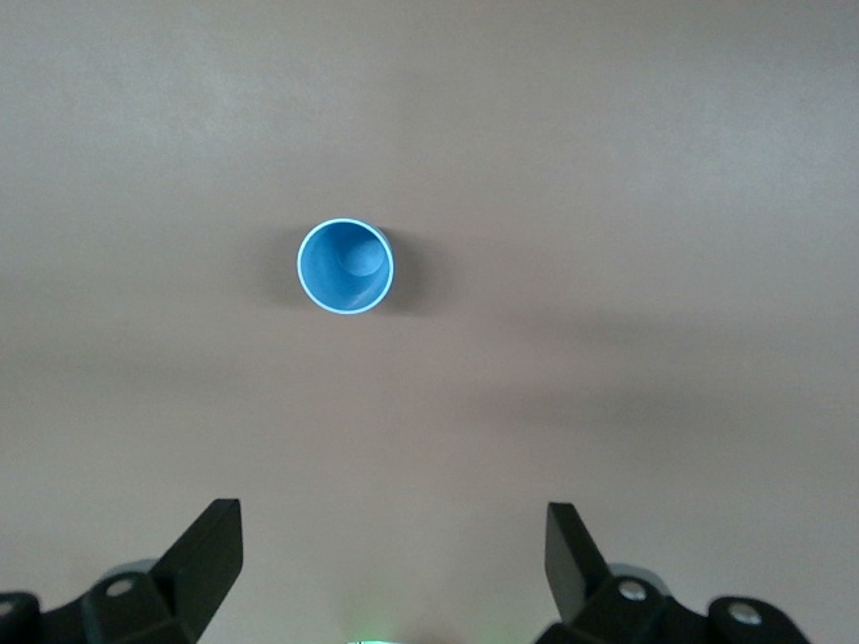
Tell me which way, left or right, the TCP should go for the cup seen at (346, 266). The answer is left.
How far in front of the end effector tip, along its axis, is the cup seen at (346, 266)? 37.3cm forward.
